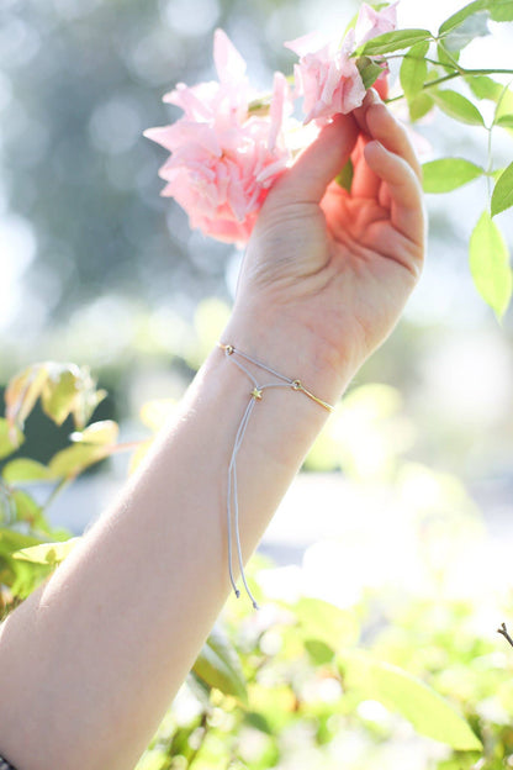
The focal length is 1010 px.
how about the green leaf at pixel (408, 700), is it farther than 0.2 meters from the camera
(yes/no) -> yes
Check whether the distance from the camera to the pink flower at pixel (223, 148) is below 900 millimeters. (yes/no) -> yes
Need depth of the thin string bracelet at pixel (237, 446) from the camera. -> 39 centimeters
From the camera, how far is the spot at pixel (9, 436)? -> 49 centimeters
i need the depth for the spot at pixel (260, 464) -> 39 centimeters
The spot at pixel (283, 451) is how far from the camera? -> 40 centimeters
